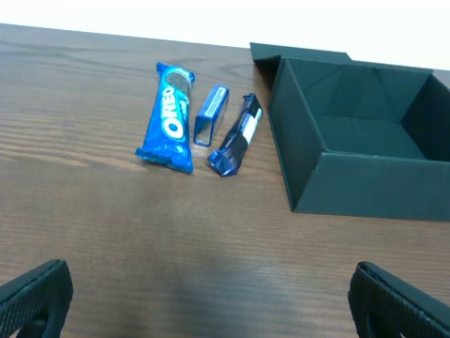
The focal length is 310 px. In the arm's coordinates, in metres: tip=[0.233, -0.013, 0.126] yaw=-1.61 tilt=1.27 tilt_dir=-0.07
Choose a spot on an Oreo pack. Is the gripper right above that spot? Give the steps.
Oreo pack: pixel (168, 118)
Spot straight below the gripper: below the image
Error right in the image ≈ -0.034 m
Error up in the image ≈ 0.228 m
Image right, in the arm's axes = (cos(yaw), sin(yaw)) = (cos(-1.61), sin(-1.61)) = (-0.039, -0.999)
Image up, in the arm's axes = (-sin(yaw), cos(yaw)) = (0.999, -0.039)
Move = error right × image right + error up × image up = -0.034 × (-0.039, -0.999) + 0.228 × (0.999, -0.039) = (0.229, 0.025) m
Target = tip + move = (0.233, -0.013) + (0.229, 0.025) = (0.462, 0.012) m
Length of the move = √(0.229² + 0.025²) = 0.230 m
Lined up (within 0.02 m)? 0.230 ≥ 0.02, so no
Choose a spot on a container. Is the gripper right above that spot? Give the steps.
Container: pixel (394, 176)
Spot straight below the gripper: below the image
Error right in the image ≈ 0.168 m
Error up in the image ≈ 0.140 m
Image right, in the arm's axes = (cos(yaw), sin(yaw)) = (cos(-1.61), sin(-1.61)) = (-0.039, -0.999)
Image up, in the arm's axes = (-sin(yaw), cos(yaw)) = (0.999, -0.039)
Move = error right × image right + error up × image up = 0.168 × (-0.039, -0.999) + 0.140 × (0.999, -0.039) = (0.133, -0.173) m
Target = tip + move = (0.233, -0.013) + (0.133, -0.173) = (0.366, -0.186) m
Length of the move = √(0.133² + (-0.173)²) = 0.218 m
Lined up (within 0.02 m)? 0.218 ≥ 0.02, so no
